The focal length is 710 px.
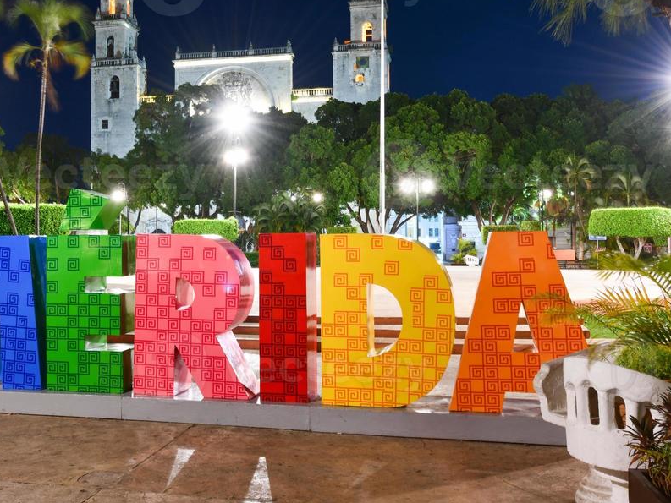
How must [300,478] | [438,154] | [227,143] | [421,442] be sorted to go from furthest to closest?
[227,143] > [438,154] > [421,442] > [300,478]

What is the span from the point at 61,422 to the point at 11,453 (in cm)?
96

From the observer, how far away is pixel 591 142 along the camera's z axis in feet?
148

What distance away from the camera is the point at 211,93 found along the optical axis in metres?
54.8

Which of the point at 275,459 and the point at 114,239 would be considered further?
the point at 114,239

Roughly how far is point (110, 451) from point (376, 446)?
6.76 feet

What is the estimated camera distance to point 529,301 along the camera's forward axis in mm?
5942

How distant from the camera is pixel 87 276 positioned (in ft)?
20.8

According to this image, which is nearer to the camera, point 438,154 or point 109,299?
point 109,299

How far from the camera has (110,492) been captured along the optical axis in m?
4.48

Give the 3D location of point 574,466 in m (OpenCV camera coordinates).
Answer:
(1.66, 1.51, 5.44)

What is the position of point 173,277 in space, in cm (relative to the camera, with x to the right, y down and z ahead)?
(-147, 24, 626)

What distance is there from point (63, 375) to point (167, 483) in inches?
90.0

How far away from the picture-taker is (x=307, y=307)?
245 inches

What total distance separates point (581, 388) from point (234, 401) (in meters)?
3.12

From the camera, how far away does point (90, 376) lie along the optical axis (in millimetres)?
6411

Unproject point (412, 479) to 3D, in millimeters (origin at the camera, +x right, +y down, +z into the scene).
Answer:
(491, 1523, 4988)

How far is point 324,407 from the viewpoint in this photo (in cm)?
615

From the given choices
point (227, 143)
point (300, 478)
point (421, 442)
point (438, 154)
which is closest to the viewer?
point (300, 478)

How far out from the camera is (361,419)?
6078 mm

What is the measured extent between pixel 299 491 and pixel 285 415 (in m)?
1.54

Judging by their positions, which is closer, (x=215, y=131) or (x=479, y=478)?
(x=479, y=478)

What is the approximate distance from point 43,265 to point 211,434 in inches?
92.4
